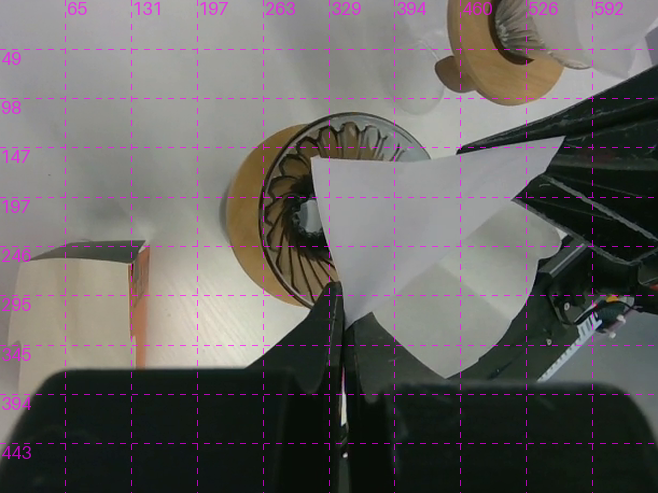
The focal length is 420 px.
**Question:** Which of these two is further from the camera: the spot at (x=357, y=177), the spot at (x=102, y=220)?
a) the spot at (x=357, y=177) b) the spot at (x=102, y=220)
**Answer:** b

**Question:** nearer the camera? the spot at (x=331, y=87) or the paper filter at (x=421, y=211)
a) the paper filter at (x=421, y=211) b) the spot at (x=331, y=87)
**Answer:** a

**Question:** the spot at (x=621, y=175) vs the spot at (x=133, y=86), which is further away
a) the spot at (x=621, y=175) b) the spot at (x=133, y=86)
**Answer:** b

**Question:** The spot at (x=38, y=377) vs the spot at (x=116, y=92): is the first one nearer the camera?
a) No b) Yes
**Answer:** b

